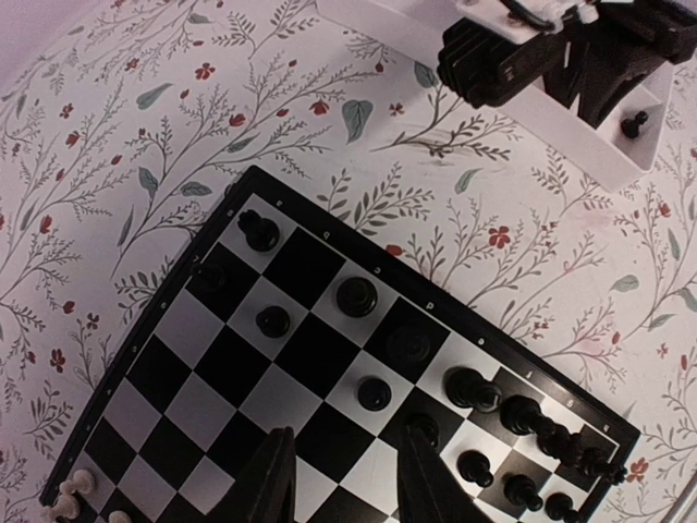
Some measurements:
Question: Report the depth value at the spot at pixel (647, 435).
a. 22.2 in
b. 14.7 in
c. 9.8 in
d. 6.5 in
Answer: d. 6.5 in

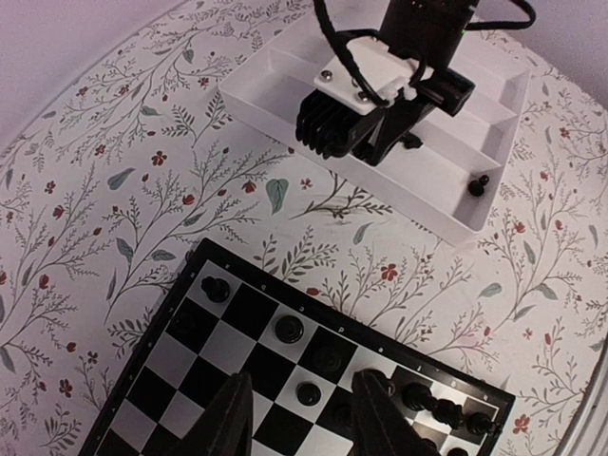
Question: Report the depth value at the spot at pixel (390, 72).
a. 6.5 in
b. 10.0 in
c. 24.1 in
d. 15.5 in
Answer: a. 6.5 in

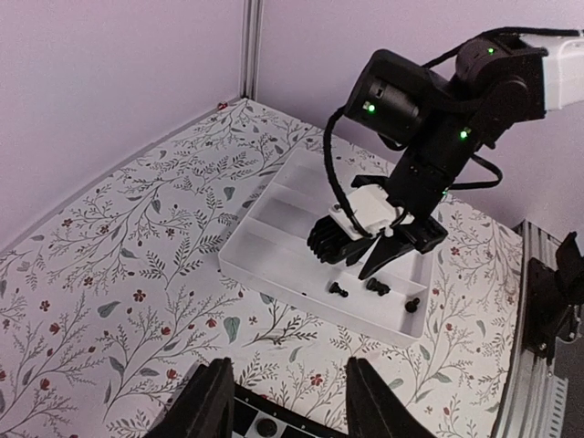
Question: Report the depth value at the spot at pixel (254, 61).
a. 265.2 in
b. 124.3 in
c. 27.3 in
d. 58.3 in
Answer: c. 27.3 in

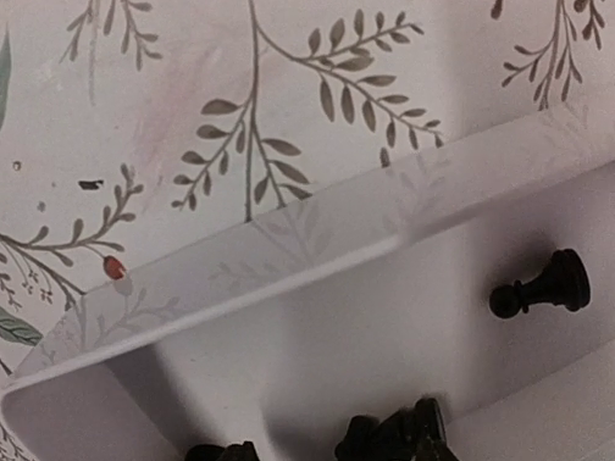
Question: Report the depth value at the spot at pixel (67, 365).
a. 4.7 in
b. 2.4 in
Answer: b. 2.4 in

